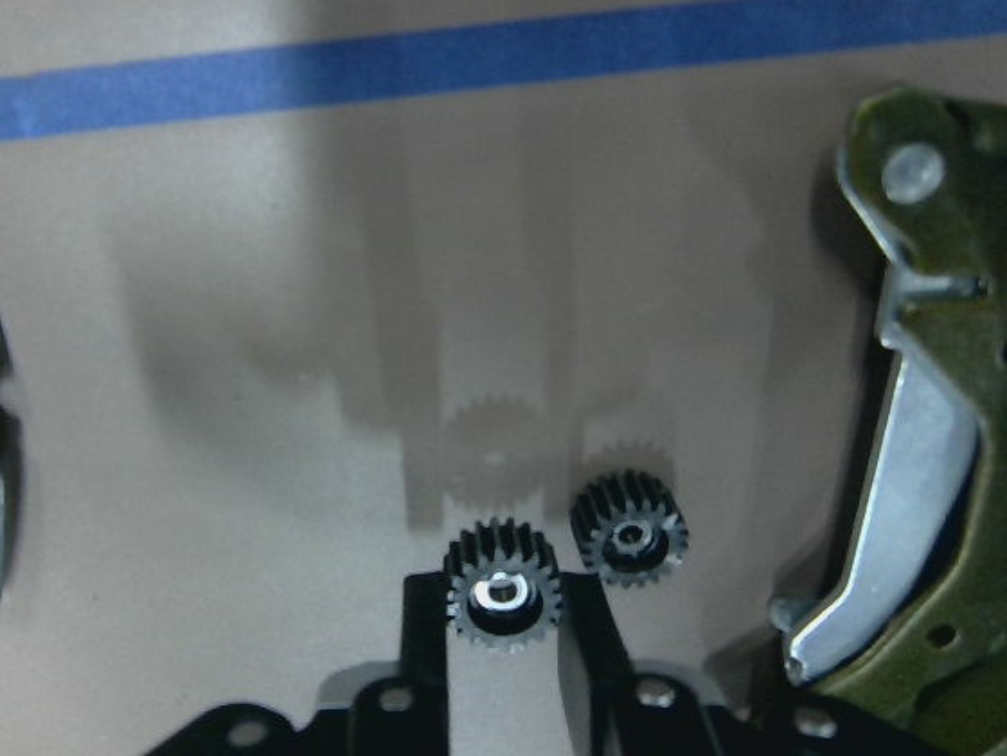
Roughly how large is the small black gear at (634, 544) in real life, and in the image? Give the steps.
Physical span: about 2.2 cm
Edge pixels: (609, 476), (649, 582)
Apparent span = sqrt((649 - 609)^2 + (582 - 476)^2) = 113 px
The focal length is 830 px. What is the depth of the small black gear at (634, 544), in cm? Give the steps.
Depth = focal length * physical span / apparent span = 830 * 2.2 / 113 = 16.2 cm
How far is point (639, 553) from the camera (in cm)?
16.7
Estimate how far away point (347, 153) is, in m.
0.139
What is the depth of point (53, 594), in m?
0.172
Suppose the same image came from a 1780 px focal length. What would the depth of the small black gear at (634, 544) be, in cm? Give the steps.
Depth = focal length * physical span / apparent span = 1780 * 2.2 / 113 = 34.7 cm
